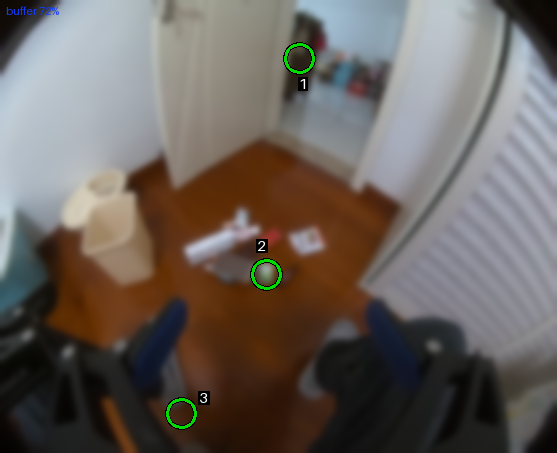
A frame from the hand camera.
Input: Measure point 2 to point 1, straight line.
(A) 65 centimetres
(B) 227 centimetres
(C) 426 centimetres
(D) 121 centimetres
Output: B
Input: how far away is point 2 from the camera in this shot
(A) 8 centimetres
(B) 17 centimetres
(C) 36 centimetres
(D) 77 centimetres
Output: D
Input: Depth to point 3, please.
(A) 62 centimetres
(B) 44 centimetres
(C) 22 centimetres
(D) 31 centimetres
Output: B
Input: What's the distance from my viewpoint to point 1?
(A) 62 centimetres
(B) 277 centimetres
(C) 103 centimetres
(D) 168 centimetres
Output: D
